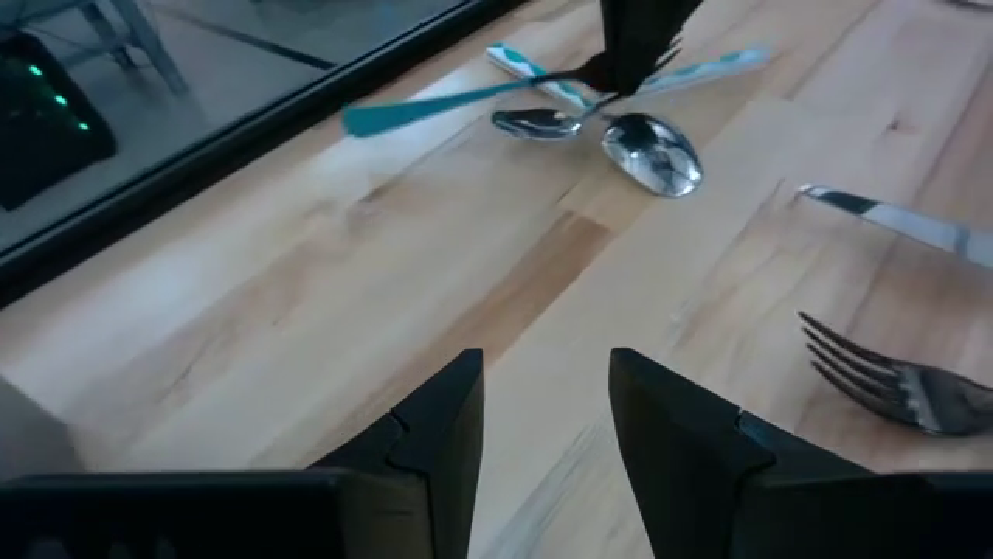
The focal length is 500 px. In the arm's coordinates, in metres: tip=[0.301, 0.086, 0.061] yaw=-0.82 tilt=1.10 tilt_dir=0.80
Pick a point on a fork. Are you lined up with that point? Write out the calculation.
Fork: at (919, 395)
Going straight down, the gripper lands at: (554, 495)
Error right in the picture: about 0.121 m
Error up in the picture: about 0.024 m
Picture right, in the arm's axes = (cos(yaw), sin(yaw)) = (cos(-0.82), sin(-0.82)) = (0.682, -0.731)
Picture up, in the arm's axes = (-sin(yaw), cos(yaw)) = (0.731, 0.682)
Move = error right * picture right + error up * picture up = 0.121 * (0.682, -0.731) + 0.024 * (0.731, 0.682) = (0.100, -0.072) m
New position = tip + move = (0.301, 0.086) + (0.100, -0.072) = (0.401, 0.014) m
Length of the move = sqrt(0.100^2 + (-0.072)^2) = 0.123 m
Lined up (within 0.02 m)? 0.123 >= 0.02, so no
